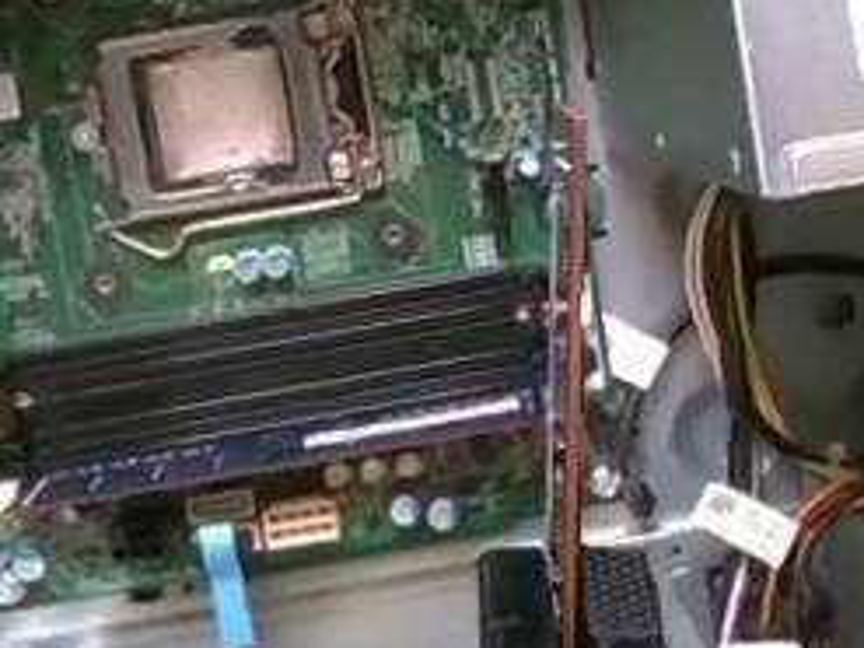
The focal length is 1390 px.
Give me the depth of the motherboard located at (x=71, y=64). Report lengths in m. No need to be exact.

0.35

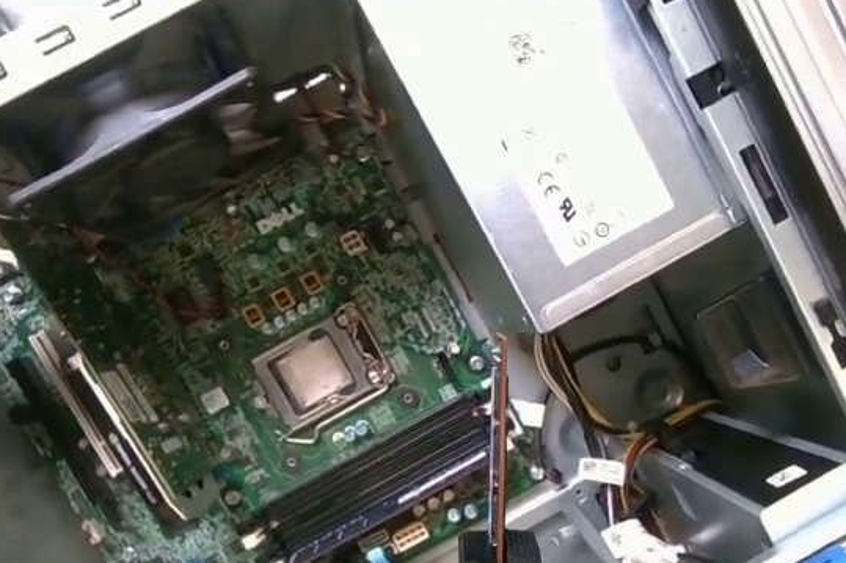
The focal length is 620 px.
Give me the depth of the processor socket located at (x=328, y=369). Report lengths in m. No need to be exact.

0.34

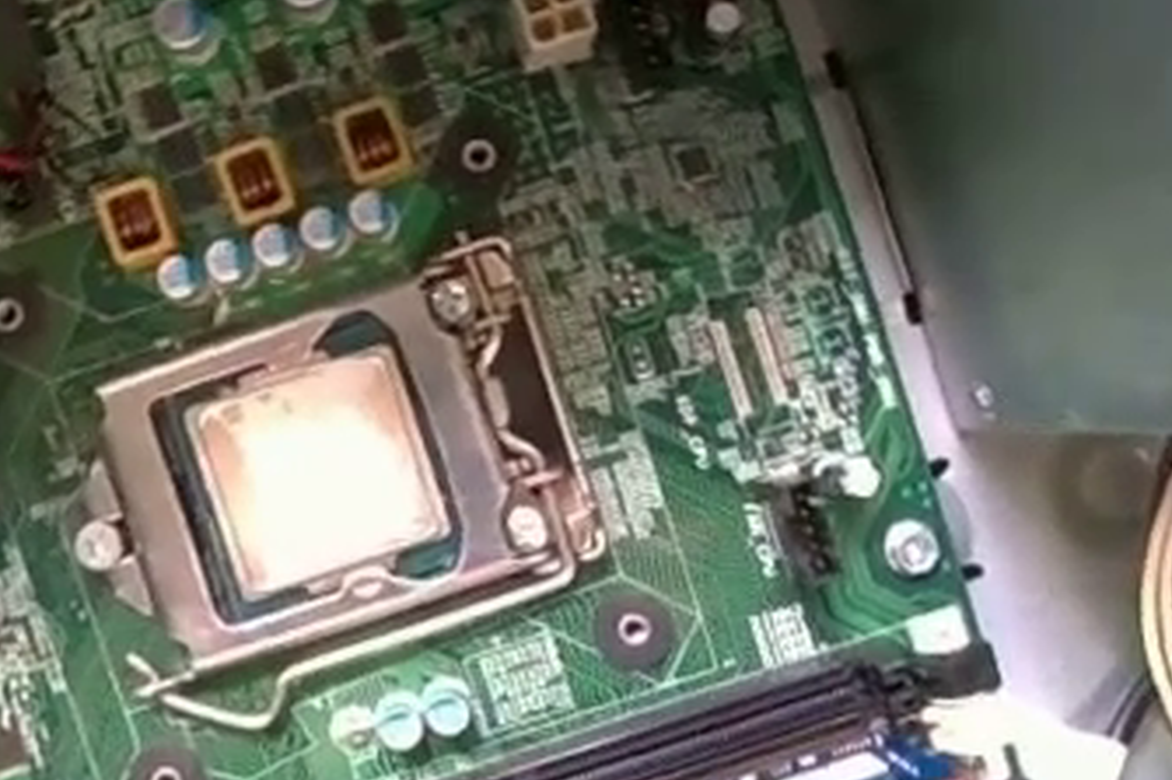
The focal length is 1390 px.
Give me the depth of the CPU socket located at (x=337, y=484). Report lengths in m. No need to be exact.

0.20

